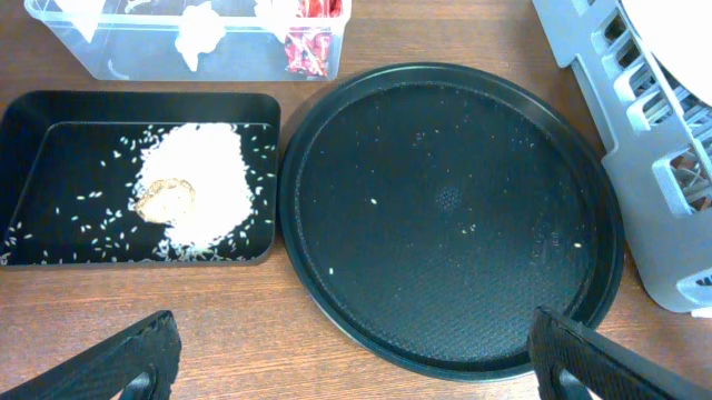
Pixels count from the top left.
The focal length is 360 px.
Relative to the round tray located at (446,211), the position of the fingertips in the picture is lower.
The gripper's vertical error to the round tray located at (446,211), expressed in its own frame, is 11.1 centimeters down.
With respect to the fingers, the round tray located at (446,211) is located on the right.
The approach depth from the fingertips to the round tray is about 27.7 centimeters.
